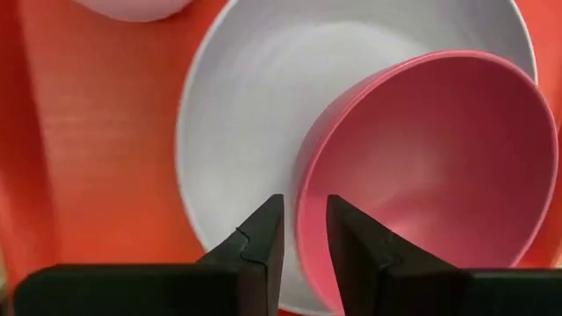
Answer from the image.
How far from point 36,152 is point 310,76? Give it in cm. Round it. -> 18 cm
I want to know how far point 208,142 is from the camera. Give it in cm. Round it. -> 18 cm
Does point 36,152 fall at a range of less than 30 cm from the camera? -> yes
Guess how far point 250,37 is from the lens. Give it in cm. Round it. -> 17 cm
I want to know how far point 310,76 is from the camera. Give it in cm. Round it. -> 19 cm
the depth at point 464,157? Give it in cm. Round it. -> 17 cm
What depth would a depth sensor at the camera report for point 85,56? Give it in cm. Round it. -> 16 cm
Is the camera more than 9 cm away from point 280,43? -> yes
